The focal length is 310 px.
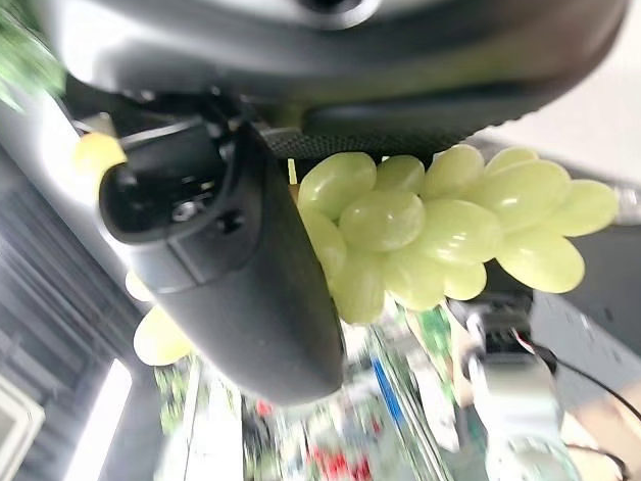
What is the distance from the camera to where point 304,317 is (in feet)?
0.258

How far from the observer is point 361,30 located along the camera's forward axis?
4.6 cm

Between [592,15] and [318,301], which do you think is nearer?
[592,15]

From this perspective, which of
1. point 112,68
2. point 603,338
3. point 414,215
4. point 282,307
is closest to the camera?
point 112,68

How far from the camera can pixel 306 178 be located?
10.9 centimetres

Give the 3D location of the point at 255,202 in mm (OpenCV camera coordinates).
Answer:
(-13, -8, 60)

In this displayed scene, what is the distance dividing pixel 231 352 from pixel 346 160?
0.225ft

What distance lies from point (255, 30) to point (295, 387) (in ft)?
0.286

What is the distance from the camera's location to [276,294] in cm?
6.9

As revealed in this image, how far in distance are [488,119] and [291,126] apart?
4.2cm

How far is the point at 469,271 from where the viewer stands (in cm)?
12.2

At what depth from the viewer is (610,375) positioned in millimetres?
457

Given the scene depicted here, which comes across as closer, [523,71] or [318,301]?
[523,71]

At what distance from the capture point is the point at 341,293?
101mm

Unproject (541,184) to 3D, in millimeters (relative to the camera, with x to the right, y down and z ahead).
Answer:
(82, -21, 115)

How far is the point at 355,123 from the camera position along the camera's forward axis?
0.068m

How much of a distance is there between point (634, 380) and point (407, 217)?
0.545 metres

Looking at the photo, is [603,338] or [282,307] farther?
[603,338]

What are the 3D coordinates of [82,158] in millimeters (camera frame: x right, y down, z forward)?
(-79, -27, 103)

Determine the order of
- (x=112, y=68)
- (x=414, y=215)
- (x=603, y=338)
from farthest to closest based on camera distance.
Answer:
(x=603, y=338) → (x=414, y=215) → (x=112, y=68)

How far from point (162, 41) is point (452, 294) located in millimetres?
123

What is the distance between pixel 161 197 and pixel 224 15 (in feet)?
0.108

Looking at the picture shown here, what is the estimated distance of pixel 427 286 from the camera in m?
0.113
